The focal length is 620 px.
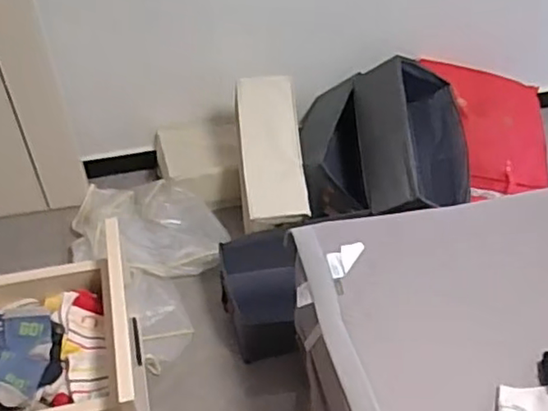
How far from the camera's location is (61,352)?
0.876 metres

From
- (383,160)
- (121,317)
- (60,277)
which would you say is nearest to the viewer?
(121,317)

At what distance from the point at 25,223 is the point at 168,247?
1.661ft

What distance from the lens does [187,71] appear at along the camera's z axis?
195.6cm

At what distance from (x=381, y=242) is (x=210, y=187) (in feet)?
2.507

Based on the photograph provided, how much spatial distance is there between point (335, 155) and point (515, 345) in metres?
0.911

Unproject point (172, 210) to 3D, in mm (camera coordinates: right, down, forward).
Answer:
(-315, 17, 1947)

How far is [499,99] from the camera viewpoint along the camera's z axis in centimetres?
205.8

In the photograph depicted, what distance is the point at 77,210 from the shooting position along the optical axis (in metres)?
1.992

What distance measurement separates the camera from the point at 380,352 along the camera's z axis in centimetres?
112.6

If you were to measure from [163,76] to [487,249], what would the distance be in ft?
3.592

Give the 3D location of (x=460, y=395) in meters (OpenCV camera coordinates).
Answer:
(0.324, 0.331, 1.079)

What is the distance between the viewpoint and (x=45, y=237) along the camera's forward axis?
6.380ft

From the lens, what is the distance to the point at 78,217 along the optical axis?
197.5 cm

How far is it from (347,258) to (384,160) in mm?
626

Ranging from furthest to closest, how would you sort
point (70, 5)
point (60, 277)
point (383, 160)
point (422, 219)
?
point (383, 160)
point (70, 5)
point (422, 219)
point (60, 277)

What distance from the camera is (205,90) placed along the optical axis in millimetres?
2020

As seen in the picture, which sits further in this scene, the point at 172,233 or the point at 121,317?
the point at 172,233

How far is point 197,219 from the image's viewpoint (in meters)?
1.898

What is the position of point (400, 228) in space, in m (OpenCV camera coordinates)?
(0.274, 0.051, 1.348)

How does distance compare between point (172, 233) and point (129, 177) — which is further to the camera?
point (129, 177)

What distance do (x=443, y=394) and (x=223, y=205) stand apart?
103.2 centimetres

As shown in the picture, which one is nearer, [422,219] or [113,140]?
[422,219]
